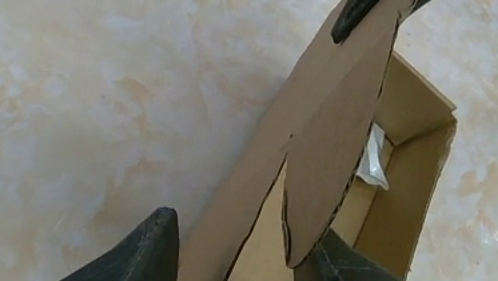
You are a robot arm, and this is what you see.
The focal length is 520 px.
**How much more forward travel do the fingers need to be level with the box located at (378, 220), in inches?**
3.4 in.

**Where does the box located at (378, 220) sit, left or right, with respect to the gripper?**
Right.

